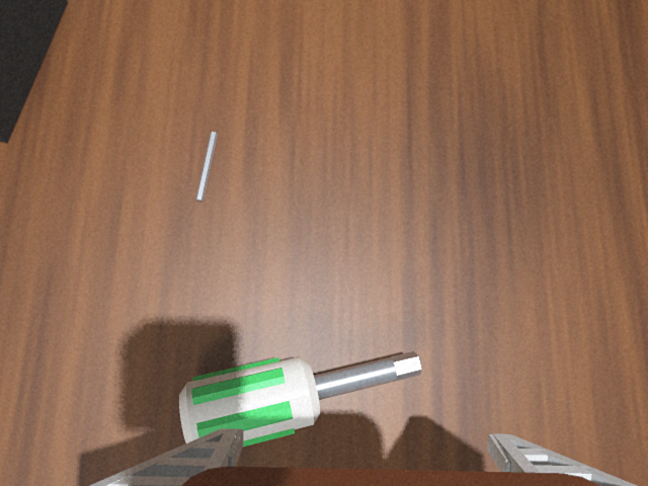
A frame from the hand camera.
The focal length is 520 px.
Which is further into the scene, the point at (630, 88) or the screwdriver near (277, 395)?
The point at (630, 88) is more distant.

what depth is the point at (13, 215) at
Roughly 19.7 centimetres.

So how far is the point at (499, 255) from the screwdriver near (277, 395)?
My estimate is 11.2 centimetres.

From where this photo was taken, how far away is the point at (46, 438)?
It's 18.1 centimetres away.

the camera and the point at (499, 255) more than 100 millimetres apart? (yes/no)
yes

